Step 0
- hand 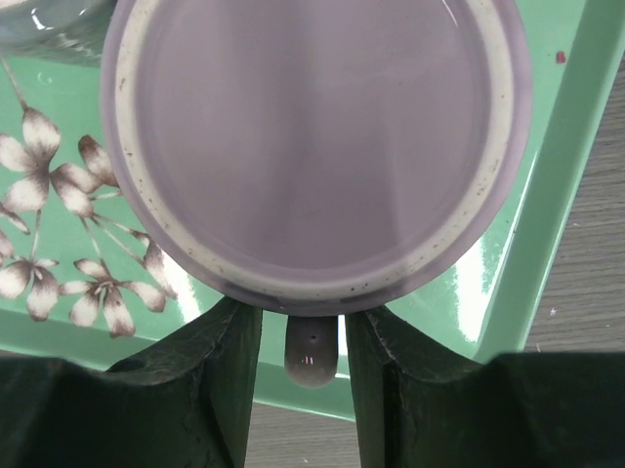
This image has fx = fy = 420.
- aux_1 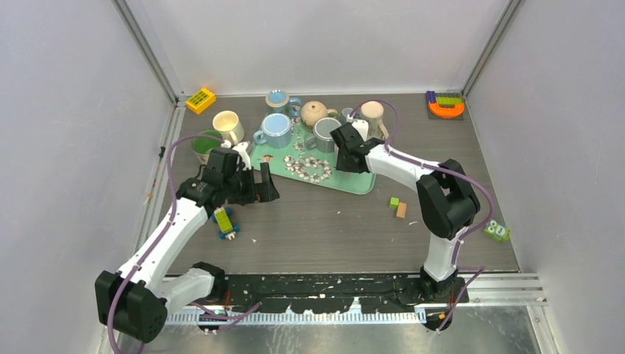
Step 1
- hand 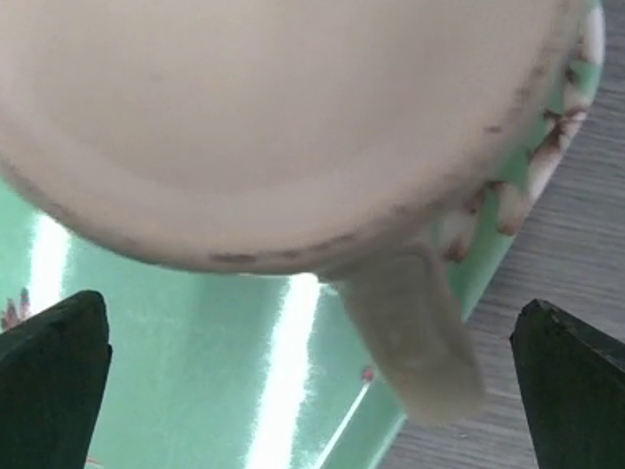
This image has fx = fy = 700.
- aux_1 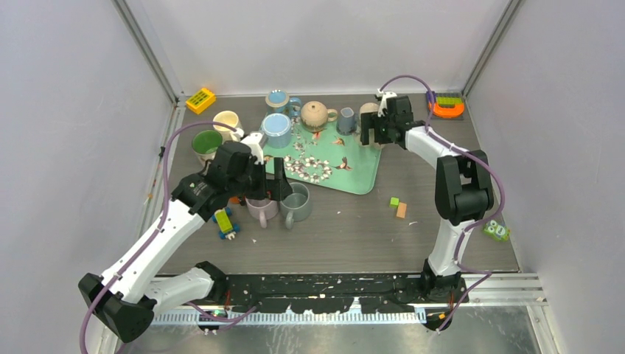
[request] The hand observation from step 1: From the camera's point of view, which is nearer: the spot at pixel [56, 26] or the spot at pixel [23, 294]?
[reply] The spot at pixel [56, 26].
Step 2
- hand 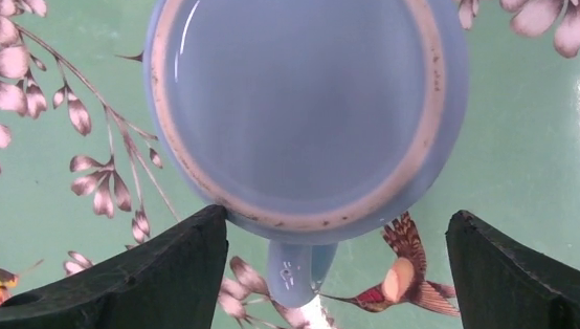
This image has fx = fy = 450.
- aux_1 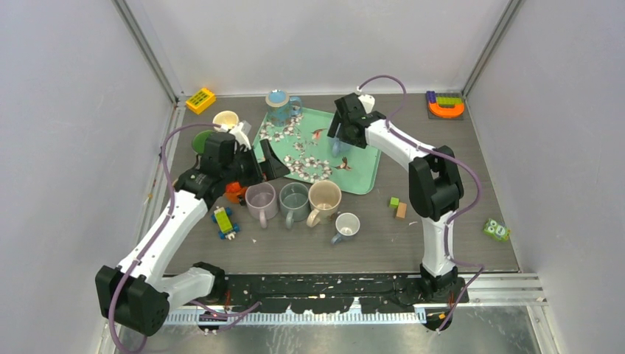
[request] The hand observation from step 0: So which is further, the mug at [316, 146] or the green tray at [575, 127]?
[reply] The green tray.
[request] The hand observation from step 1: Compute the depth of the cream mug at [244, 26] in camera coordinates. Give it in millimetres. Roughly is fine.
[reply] 93 mm.
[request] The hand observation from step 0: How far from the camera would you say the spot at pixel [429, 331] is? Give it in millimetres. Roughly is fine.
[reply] 199 mm.
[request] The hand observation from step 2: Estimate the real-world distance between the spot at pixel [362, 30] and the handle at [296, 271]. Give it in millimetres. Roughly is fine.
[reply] 84 mm.
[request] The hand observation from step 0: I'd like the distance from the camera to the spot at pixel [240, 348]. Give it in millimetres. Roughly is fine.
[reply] 104 mm.
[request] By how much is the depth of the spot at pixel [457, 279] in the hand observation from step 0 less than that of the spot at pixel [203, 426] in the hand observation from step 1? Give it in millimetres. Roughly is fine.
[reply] 31 mm.
